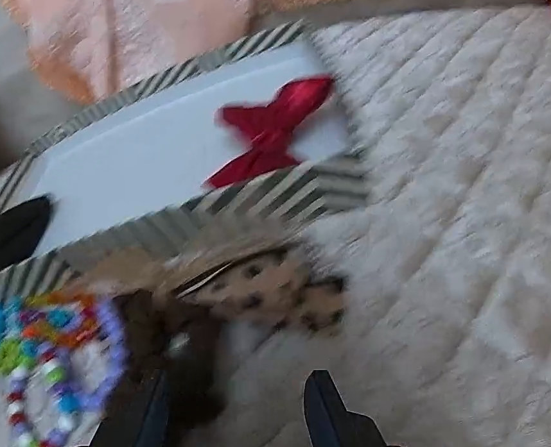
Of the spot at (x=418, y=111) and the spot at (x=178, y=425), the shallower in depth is the spot at (x=178, y=425).
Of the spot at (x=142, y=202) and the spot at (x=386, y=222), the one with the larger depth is the spot at (x=142, y=202).
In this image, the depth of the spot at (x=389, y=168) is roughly 21.8 centimetres.
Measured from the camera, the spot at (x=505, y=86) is 23.9 centimetres away.
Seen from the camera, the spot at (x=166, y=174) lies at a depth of 28.7 centimetres.
